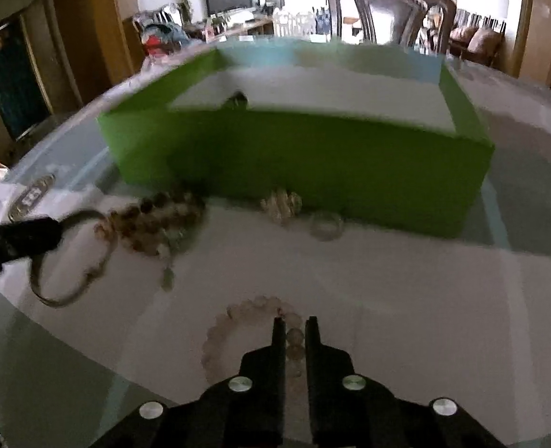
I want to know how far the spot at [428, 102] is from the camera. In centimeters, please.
Around 25.3 cm.

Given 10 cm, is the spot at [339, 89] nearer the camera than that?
no

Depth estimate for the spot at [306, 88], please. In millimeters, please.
314 mm.

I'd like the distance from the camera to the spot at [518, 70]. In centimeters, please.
That's 130.6 cm.

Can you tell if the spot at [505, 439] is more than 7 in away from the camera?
no

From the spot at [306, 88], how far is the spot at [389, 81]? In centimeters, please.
roughly 9.5 cm

